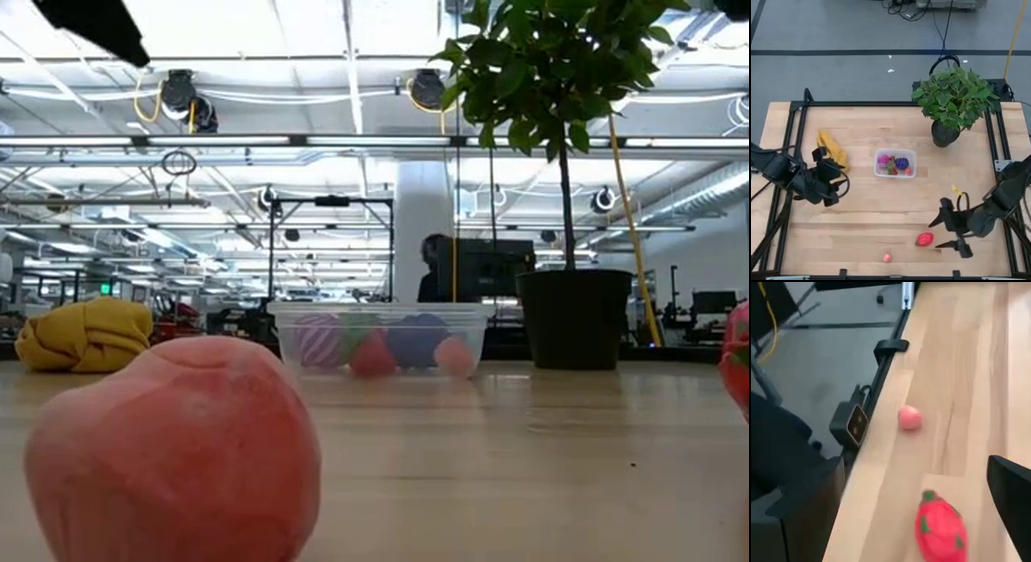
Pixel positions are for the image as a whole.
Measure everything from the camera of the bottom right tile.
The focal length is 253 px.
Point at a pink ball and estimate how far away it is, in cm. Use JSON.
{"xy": [910, 417], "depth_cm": 32.7}
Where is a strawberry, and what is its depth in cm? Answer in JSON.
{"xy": [941, 531], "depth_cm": 21.9}
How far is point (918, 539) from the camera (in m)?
0.23
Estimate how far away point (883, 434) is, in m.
0.35
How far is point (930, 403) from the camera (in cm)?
36.2
